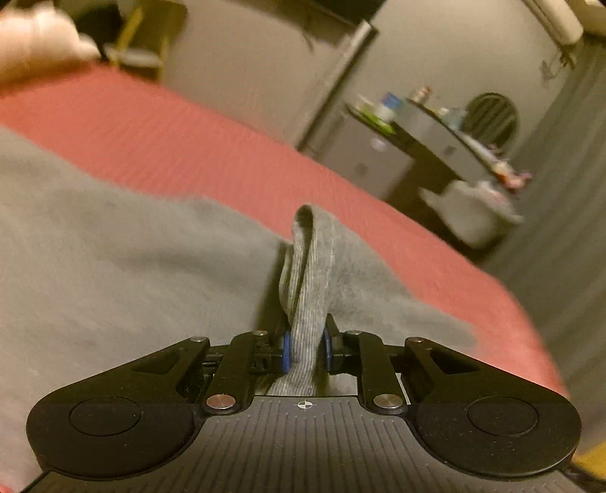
Of the two, the point at (241, 192) and the point at (320, 35), which is closest to the camera?
Answer:
the point at (241, 192)
Would you say the spot at pixel (189, 144) sits under 20 centimetres away from the camera?
Answer:
no
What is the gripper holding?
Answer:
The gripper is pinching a raised fold of grey cloth.
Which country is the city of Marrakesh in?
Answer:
Marrakesh is in Morocco.
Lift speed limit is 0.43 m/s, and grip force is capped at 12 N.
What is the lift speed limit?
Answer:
0.43 m/s
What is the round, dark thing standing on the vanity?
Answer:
A mirror, by its look
How far from the camera would you say the point at (308, 94) is, in cm?
Answer:
162.6 centimetres
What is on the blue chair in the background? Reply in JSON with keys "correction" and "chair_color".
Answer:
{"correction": "The chair in the back is not blue; it is yellowish.", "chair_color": "yellowish"}
Next, the distance between the spot at pixel (189, 144) and the point at (269, 113). [cm]
Answer:
158.5 centimetres
